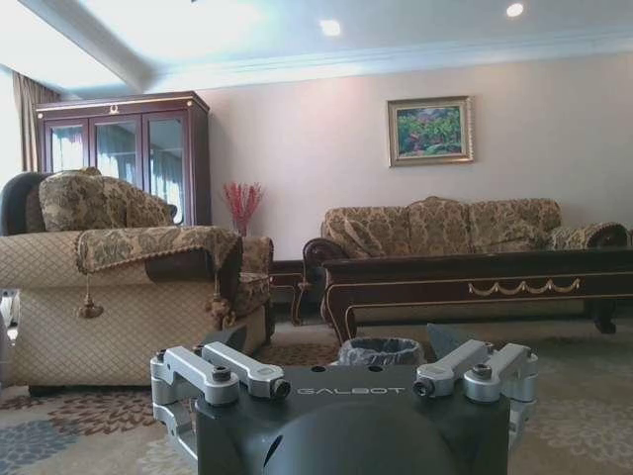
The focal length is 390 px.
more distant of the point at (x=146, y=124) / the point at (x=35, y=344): The point at (x=146, y=124).
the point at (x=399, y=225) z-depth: 3.45 m.
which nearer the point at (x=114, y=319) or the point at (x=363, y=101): The point at (x=114, y=319).
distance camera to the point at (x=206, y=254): 1.41 m.
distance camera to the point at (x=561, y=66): 3.68 m.
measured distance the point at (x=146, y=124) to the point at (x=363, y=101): 2.06 m.
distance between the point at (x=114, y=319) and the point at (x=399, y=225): 2.48 m.
